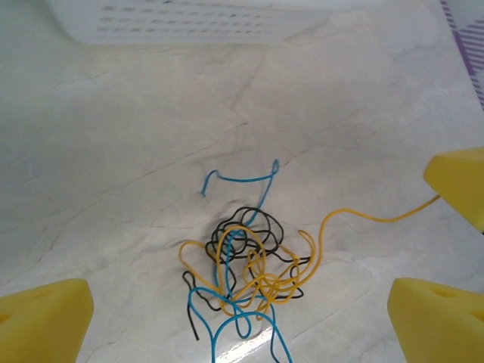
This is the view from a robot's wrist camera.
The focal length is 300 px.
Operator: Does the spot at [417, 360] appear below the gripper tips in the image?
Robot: Yes
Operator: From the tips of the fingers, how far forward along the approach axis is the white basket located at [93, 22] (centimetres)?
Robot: 13.3 centimetres
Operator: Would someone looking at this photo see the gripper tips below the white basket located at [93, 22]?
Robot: Yes
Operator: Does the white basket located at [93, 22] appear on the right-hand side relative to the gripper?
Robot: No
